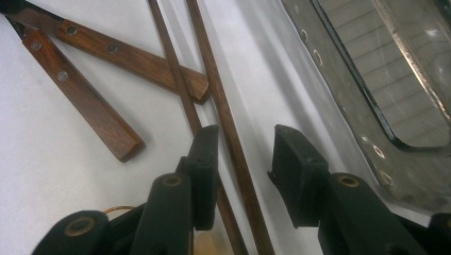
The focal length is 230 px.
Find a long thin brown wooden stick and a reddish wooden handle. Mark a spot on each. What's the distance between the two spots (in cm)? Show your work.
Long thin brown wooden stick: pixel (254, 214), depth ≈ 12.1 cm
Reddish wooden handle: pixel (119, 137), depth ≈ 12.5 cm
Offset in the image plane ≈ 8.3 cm
Depth offset = 12.5 − 12.1 = 0.4 cm
Straight-line distance = √(offset in the image plane² + depth offset²) = √(8.3² + 0.4²) = 8.3 cm
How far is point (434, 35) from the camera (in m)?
0.06
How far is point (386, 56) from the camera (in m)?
0.13
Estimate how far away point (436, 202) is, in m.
0.08
